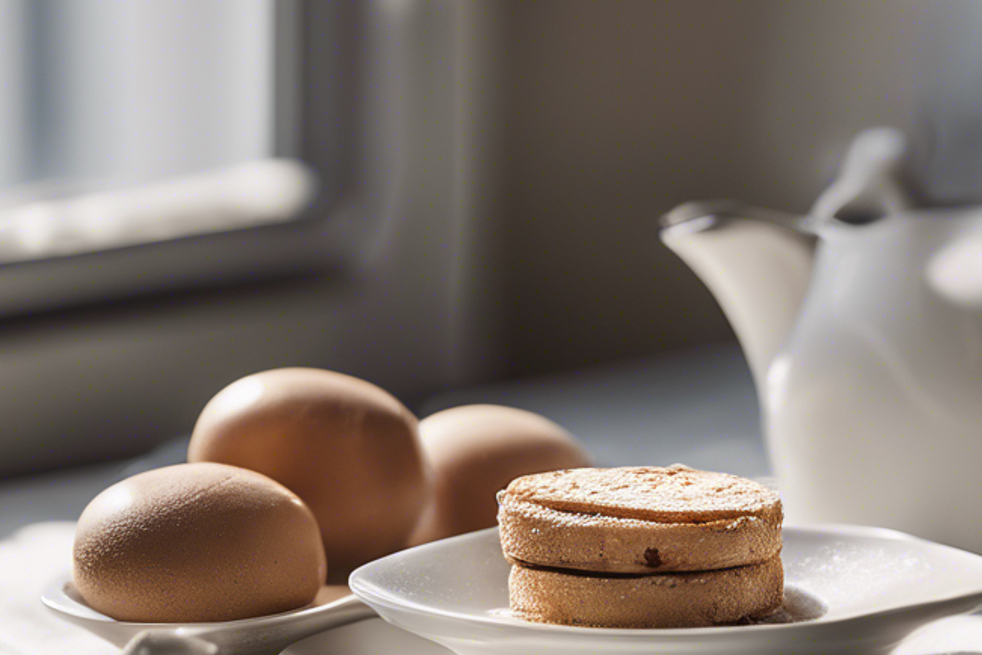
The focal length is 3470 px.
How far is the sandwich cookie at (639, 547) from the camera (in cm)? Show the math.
Opposite edges: (500, 547), (782, 547)
Actual span ≈ 6.0 cm
Span in pixels = 782 - 500 = 282 px
Depth = focal length · actual span / span in pixels = 3470 · 6.0 / 282 = 73.8 cm
